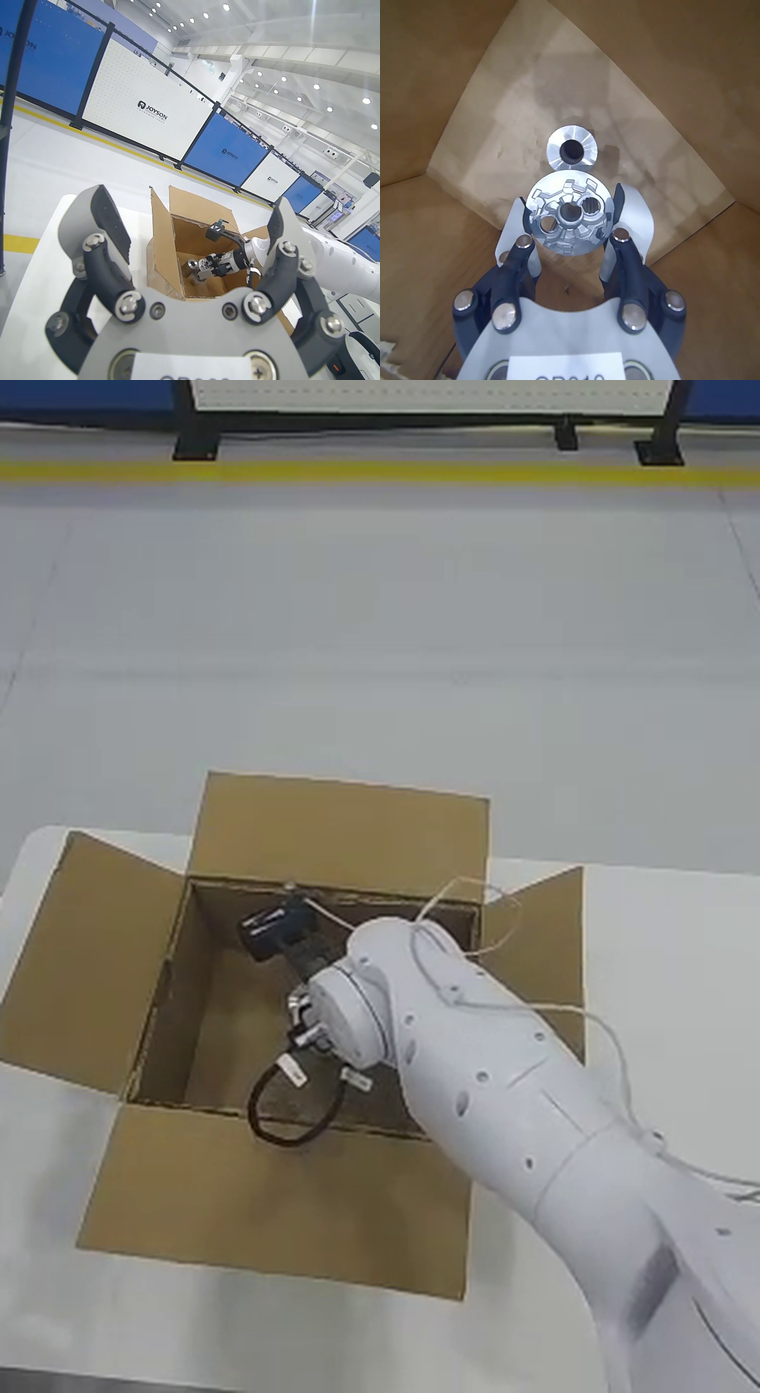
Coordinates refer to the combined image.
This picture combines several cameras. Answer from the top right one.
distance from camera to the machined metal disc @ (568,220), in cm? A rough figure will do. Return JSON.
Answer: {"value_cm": 11}
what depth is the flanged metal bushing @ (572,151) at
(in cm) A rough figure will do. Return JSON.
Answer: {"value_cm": 14}
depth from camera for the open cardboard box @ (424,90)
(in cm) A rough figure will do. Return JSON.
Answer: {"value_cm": 13}
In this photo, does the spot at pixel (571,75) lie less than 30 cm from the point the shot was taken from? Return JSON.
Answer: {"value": true}
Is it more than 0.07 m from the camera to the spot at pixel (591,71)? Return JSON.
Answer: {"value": true}
